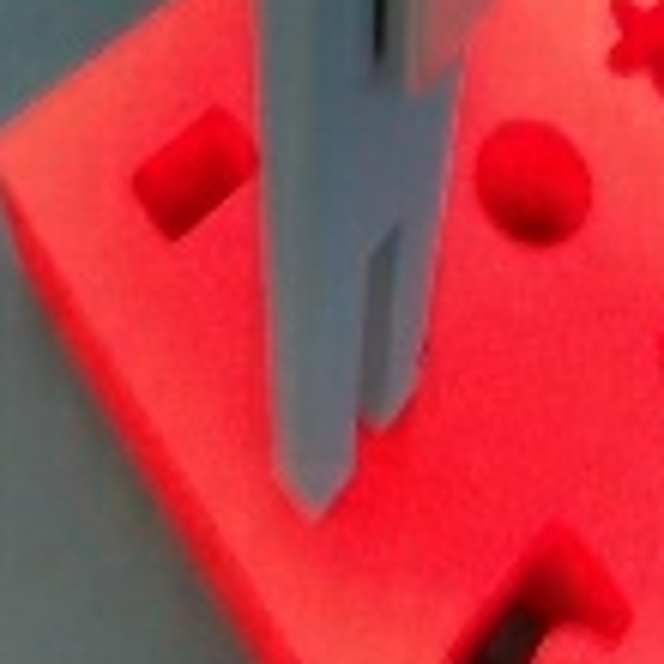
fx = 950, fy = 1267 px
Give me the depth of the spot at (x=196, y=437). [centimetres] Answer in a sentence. The distance from the camera to the spot at (x=196, y=437) is 24.6 cm.
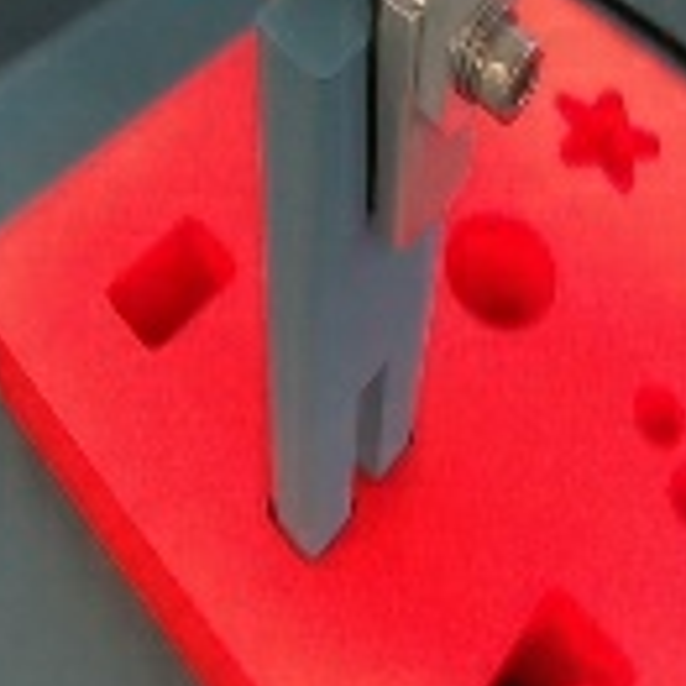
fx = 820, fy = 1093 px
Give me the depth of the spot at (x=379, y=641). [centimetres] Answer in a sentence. The distance from the camera to the spot at (x=379, y=641) is 19.6 cm.
